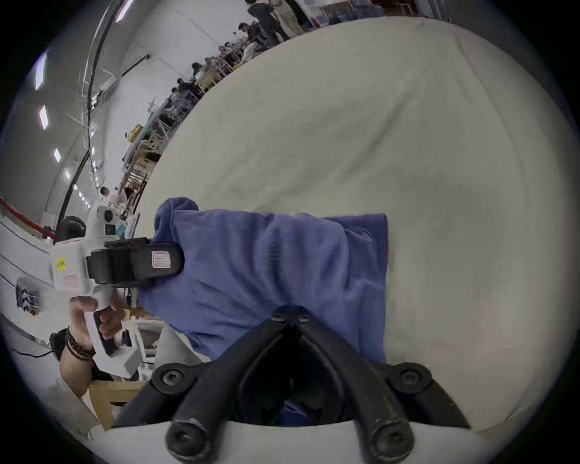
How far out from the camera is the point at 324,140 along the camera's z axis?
17.5cm

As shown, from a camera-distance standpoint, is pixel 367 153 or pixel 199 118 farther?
pixel 199 118

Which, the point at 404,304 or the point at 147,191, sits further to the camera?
the point at 147,191

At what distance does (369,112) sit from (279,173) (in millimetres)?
133

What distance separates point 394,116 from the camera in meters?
0.14

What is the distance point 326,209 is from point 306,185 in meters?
0.04

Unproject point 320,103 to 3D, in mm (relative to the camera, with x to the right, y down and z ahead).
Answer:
(44, -187, 203)

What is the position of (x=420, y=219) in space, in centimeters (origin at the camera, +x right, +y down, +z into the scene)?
(9.9, -0.9, 10.5)

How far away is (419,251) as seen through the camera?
3.99 inches

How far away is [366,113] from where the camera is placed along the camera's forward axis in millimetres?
157

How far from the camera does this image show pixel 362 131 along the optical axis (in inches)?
6.02

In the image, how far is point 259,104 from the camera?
304mm

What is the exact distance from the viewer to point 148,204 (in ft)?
1.92

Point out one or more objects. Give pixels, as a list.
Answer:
- shirt [266, 266]

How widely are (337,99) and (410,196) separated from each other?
0.18 m

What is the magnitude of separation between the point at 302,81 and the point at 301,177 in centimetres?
25.8

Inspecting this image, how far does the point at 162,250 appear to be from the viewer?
197 mm

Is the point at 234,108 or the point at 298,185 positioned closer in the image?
the point at 298,185
